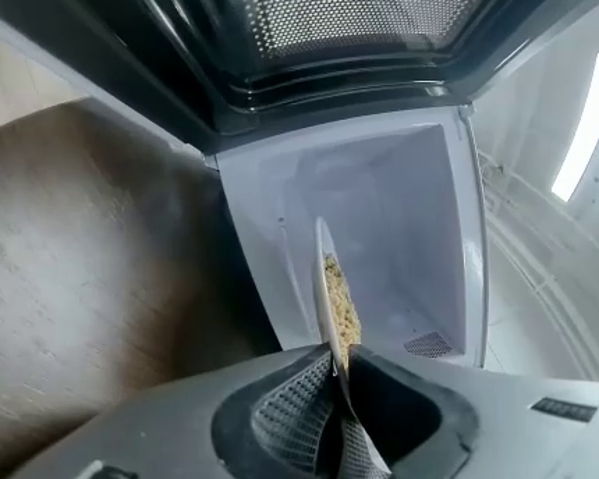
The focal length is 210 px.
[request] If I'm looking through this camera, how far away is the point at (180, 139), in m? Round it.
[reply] 0.12m.
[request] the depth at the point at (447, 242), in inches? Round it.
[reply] 8in or so.
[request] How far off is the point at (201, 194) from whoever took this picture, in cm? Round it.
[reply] Its depth is about 17cm.
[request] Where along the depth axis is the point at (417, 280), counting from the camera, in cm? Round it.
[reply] About 34cm from the camera.
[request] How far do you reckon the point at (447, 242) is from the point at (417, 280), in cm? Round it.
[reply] Looks like 16cm.
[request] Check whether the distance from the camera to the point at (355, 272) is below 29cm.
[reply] No.
